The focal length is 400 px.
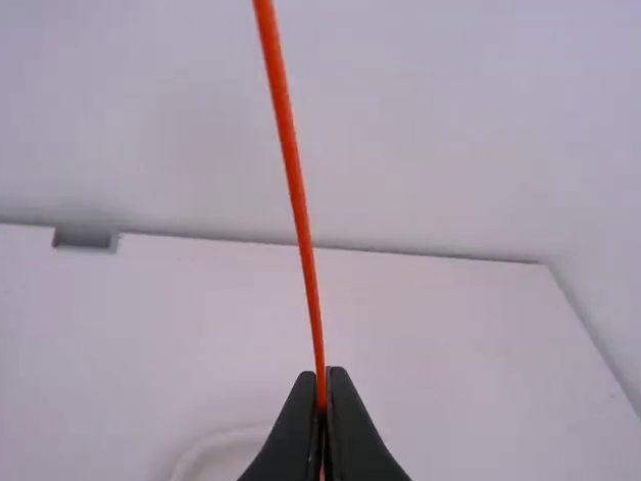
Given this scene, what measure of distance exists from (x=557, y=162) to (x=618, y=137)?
0.270ft

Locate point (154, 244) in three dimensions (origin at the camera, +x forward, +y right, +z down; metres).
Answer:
(0.491, -0.204, 0.005)

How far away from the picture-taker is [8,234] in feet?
1.41

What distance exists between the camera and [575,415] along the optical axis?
575 millimetres

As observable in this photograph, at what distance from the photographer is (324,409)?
77 mm

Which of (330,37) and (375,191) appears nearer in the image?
(330,37)

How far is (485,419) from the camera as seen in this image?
1.681 ft

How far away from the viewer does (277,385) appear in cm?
43.8

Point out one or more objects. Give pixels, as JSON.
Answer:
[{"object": "strip", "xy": [289, 148]}]

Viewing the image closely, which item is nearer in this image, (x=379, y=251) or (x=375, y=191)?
(x=375, y=191)

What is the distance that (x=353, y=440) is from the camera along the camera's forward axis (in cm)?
6.1

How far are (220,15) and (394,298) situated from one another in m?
0.42

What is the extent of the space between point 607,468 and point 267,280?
1.733 feet

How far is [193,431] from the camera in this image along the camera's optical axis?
38.0 centimetres

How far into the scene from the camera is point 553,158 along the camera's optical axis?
0.56m

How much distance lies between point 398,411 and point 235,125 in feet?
1.23

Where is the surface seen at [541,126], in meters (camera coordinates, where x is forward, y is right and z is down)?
(0.508, 0.282, -0.146)
